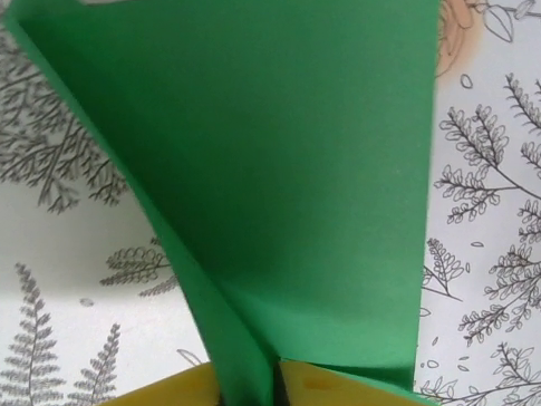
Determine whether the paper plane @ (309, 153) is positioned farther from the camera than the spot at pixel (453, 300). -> No
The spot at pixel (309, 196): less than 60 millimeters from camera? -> No
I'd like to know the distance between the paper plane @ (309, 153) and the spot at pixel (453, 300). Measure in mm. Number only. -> 78
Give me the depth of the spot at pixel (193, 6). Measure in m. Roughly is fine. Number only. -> 0.09
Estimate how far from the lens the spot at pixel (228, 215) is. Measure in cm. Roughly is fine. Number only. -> 10
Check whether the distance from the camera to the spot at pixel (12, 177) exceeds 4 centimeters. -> Yes
